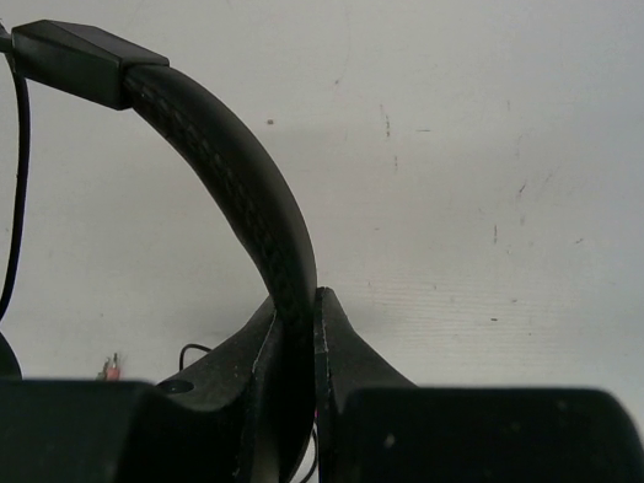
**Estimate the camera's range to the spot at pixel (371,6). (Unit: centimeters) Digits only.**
47.1

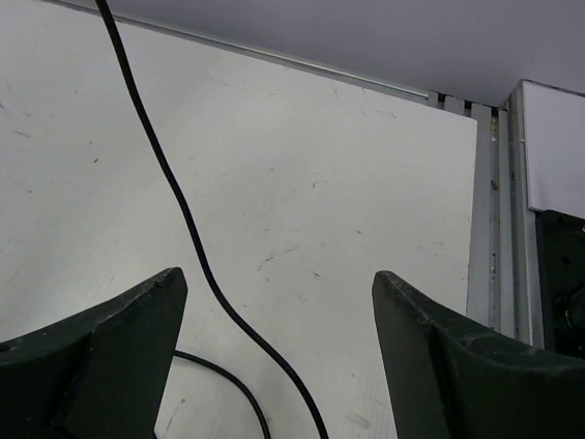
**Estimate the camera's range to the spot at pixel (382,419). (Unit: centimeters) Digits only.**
22.7

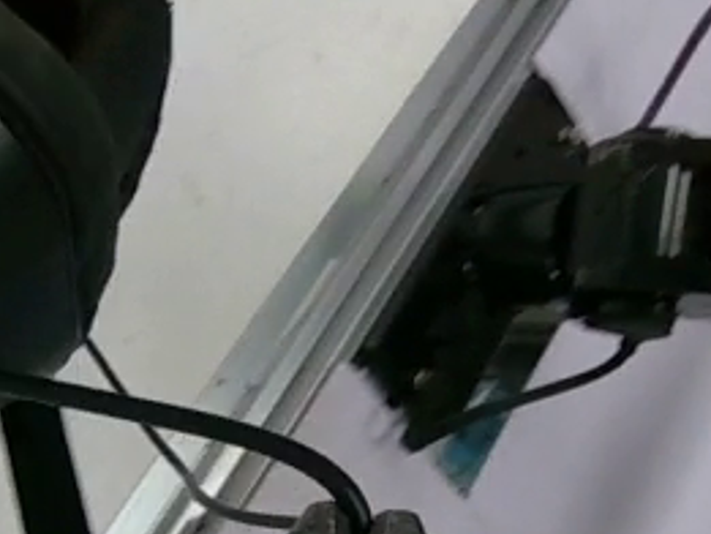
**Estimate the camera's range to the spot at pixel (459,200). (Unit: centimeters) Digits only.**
54.6

